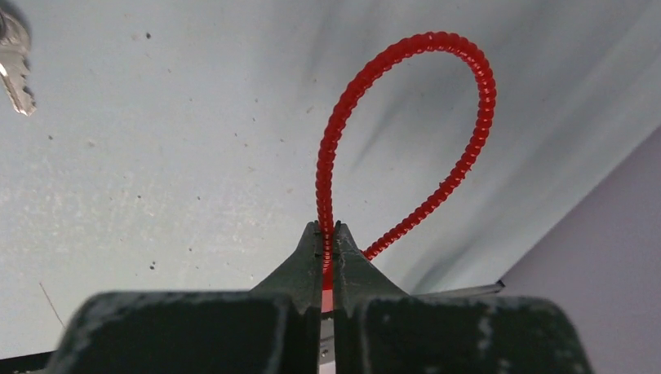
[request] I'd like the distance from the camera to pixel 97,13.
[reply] 13.0 centimeters
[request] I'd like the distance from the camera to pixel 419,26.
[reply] 20.1 centimeters
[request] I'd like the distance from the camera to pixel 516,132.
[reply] 33.3 centimeters
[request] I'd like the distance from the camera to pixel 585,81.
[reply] 33.0 centimeters
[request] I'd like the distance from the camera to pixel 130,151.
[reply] 17.1 centimeters
